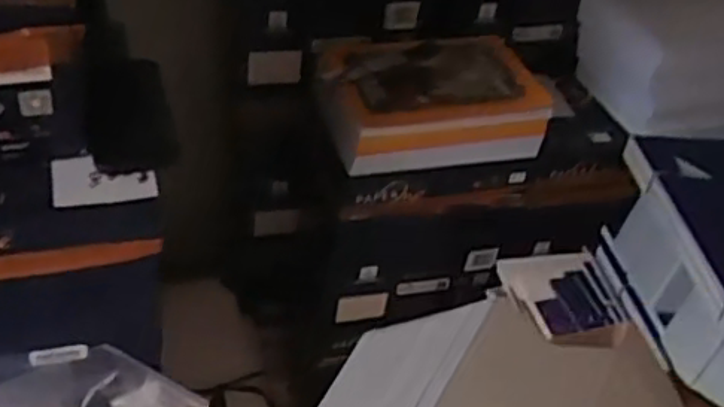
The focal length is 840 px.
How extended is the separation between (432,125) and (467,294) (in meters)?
0.380

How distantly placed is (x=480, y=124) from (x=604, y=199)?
0.305 m

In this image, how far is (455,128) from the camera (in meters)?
1.192

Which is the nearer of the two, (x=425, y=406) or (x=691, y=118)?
(x=425, y=406)

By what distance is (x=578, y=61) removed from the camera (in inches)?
57.02

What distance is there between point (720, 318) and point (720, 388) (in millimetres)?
74

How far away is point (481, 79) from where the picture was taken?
128.6 cm

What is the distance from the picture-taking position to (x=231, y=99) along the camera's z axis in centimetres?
123.9

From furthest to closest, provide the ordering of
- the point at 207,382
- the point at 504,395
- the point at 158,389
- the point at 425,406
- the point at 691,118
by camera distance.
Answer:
the point at 207,382
the point at 691,118
the point at 158,389
the point at 504,395
the point at 425,406

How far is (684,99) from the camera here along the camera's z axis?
1.302 m

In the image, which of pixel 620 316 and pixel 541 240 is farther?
pixel 541 240

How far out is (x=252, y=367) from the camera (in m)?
1.576

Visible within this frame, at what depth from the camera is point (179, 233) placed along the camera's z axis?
1.456 metres

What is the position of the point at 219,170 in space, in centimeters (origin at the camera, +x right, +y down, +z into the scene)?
(-23.2, -5.3, 136.7)

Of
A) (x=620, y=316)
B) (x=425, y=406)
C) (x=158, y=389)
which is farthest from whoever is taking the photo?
(x=620, y=316)

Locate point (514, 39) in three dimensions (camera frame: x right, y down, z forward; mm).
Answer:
(253, -272, 1395)

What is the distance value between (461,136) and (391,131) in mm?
115

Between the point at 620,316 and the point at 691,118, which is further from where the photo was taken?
the point at 691,118

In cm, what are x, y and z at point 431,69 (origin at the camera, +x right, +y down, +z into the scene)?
(10.4, -20.1, 126.2)

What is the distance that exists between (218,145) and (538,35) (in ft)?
1.844

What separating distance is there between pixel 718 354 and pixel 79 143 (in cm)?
70.2

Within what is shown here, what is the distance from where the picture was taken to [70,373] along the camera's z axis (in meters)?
0.926

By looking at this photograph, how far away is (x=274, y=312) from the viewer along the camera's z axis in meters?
1.628
